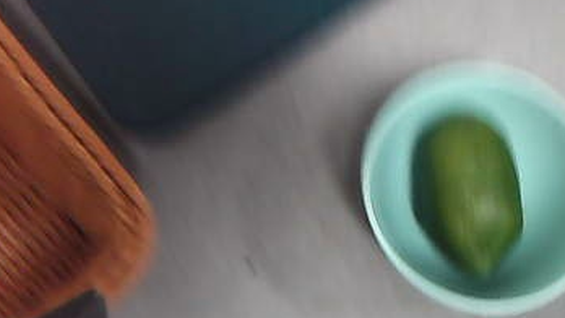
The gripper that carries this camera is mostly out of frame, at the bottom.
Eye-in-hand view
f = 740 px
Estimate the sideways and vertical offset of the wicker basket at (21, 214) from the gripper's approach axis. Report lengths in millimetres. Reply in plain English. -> To center the wicker basket at (21, 214) on the tool axis, the gripper moves 188 millimetres to the left and 104 millimetres down.
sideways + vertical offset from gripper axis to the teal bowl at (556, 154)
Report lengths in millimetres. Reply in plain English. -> The alignment correction needed for the teal bowl at (556, 154) in the gripper frame is 92 millimetres to the right and 79 millimetres down.
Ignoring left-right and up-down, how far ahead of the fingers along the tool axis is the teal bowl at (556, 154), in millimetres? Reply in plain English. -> Counting only the direction the gripper points, the teal bowl at (556, 154) is ahead of the jaw tips by 259 millimetres.
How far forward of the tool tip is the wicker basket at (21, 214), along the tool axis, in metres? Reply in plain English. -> The gripper's remaining advance to be level with the wicker basket at (21, 214) is 0.24 metres.
